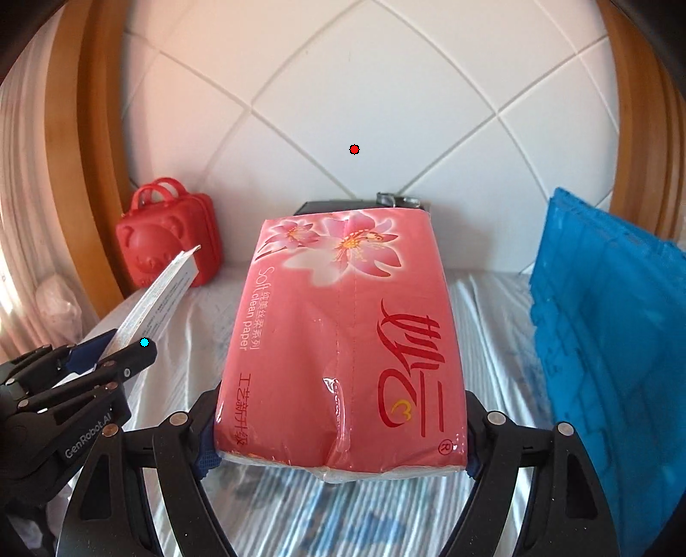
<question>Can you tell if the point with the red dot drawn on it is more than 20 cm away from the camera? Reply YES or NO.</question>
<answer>YES.</answer>
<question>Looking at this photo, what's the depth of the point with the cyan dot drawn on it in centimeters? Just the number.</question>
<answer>13.1</answer>
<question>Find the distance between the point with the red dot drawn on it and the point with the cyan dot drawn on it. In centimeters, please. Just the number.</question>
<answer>59.8</answer>
